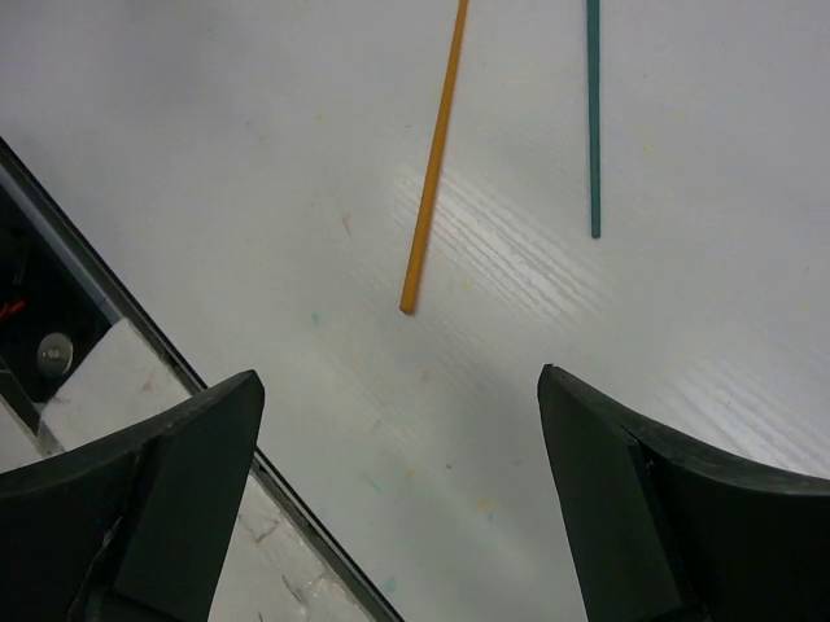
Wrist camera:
**To keep a tool well away from the teal stick at [594, 100], on which side of the orange stick at [438, 139] should it wait, right or left in the image?**
left

**If the teal stick at [594, 100] were mistakenly moved to exactly where the orange stick at [438, 139] is, would it shift to the left or right?**
left

